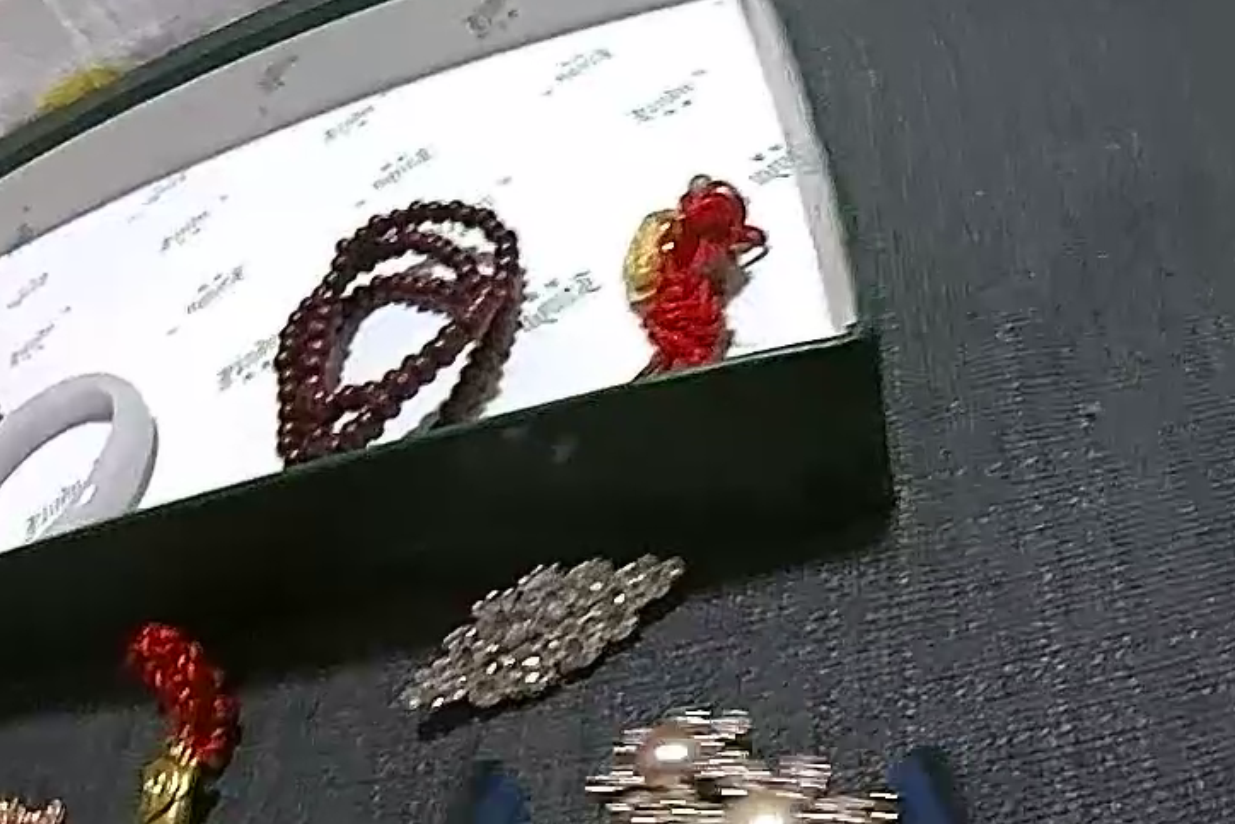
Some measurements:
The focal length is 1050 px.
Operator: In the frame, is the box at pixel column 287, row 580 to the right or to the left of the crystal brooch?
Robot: Left.
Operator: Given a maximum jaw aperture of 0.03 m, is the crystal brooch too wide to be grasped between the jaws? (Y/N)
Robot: N.
